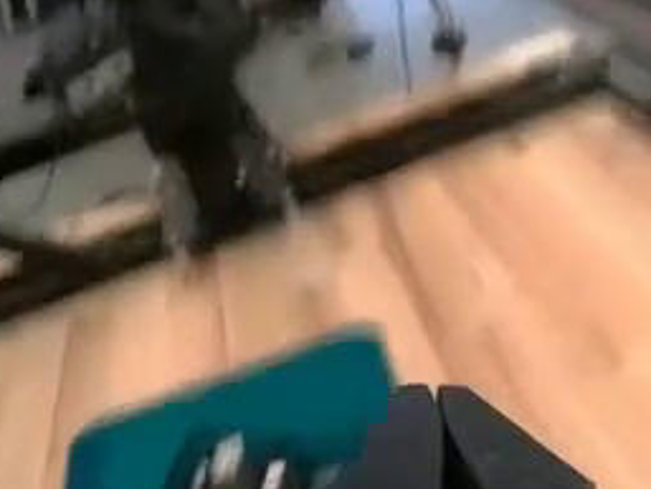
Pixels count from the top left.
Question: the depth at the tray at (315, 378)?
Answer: 44.6 cm

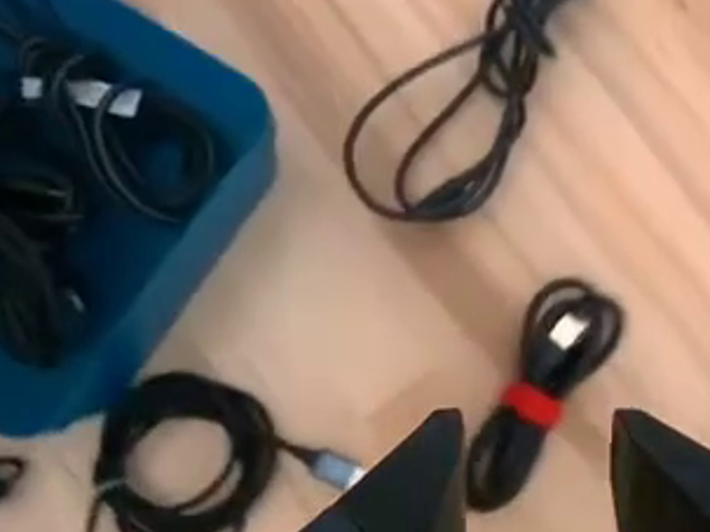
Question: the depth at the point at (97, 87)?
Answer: 40.0 cm

